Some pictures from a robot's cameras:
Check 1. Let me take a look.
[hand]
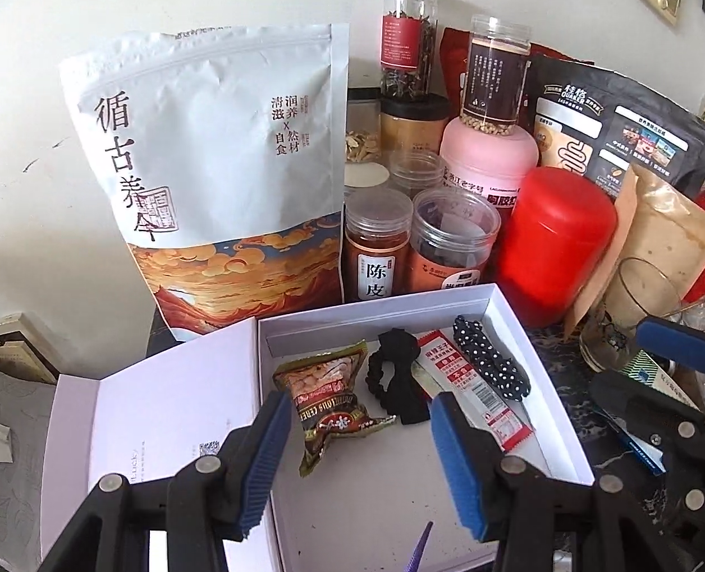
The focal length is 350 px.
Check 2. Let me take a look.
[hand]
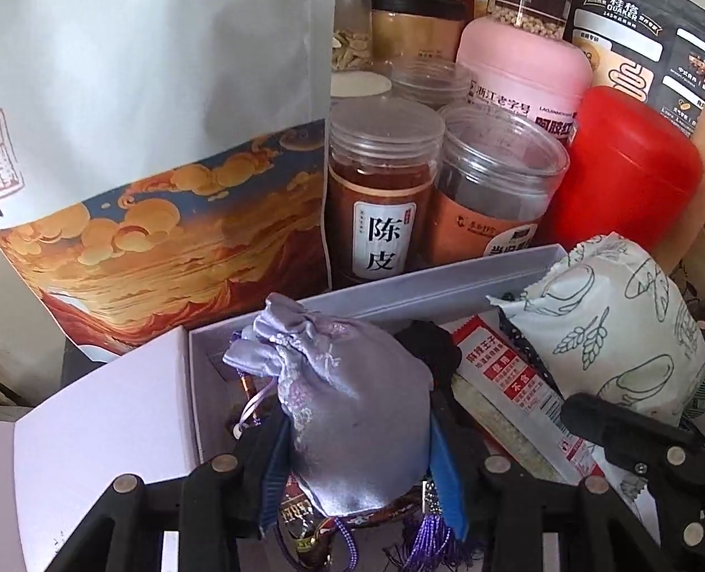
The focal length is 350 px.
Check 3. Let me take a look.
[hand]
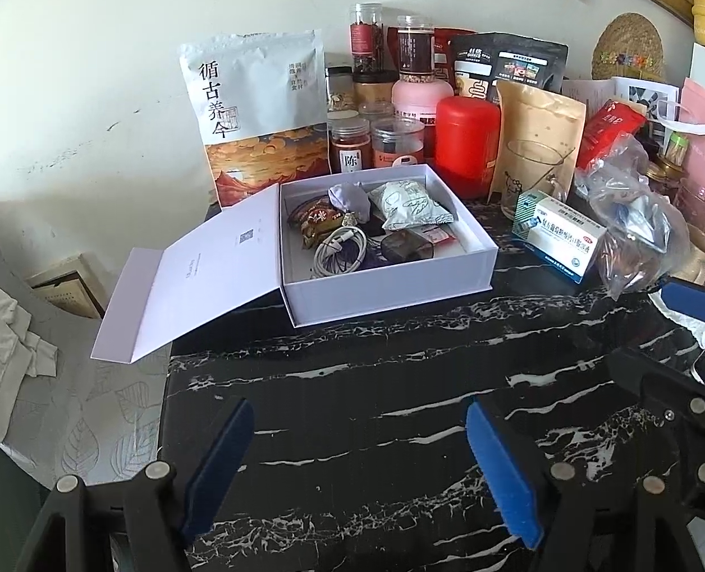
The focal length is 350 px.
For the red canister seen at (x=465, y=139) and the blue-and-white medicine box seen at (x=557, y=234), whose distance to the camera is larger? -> the red canister
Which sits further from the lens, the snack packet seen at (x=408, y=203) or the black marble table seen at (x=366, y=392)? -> the snack packet
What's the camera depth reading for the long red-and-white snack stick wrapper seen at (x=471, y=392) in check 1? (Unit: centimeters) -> 28.1 cm
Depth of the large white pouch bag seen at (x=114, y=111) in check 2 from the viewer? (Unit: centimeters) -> 8.1 cm
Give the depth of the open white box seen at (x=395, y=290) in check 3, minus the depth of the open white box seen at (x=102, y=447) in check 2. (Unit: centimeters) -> 22.3 cm
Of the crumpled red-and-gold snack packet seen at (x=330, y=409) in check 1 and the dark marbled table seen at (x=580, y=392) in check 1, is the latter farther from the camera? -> yep
